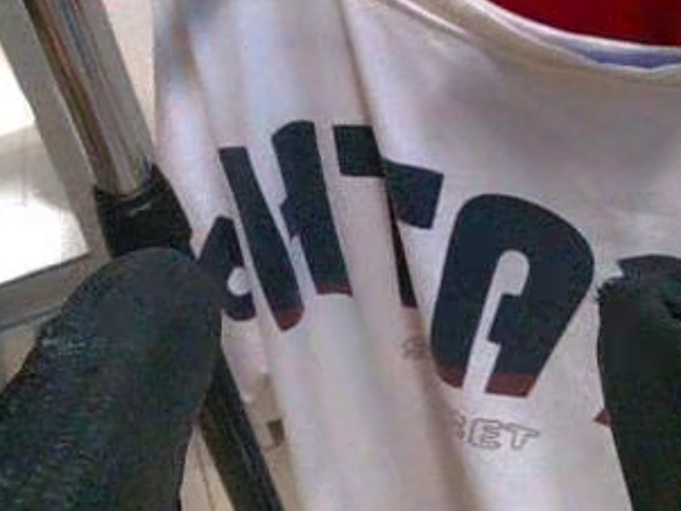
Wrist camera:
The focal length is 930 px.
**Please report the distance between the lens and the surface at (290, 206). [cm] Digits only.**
44.8

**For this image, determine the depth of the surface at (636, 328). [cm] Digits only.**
9.1

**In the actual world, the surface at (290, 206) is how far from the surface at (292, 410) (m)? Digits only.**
0.132

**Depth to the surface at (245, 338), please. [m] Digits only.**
0.506

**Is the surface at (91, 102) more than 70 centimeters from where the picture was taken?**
No

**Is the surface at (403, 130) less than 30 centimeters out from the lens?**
No

